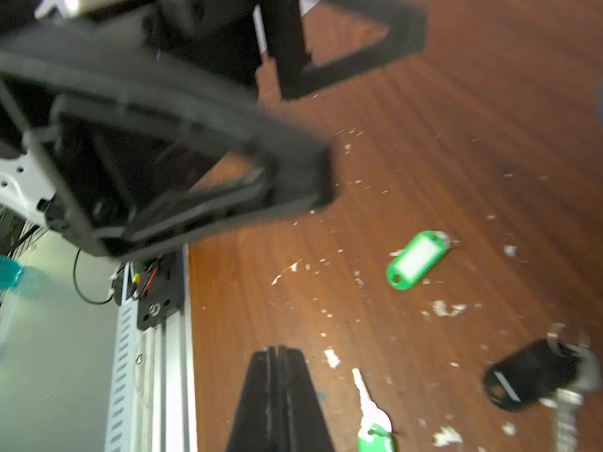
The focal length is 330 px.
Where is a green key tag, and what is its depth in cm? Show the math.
Position in the image: (431, 245)
Endpoints: (391, 285), (442, 232)
Size in the image = sqrt((442 - 391)**2 + (285 - 232)**2) = 74 px
Physical size ~ 5.3 cm
Depth = focal length * physical size / size in the image = 330 * 5.3 / 74 = 23.6 cm
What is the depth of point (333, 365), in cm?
25.2
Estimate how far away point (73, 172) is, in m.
0.09
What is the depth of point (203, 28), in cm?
13.3
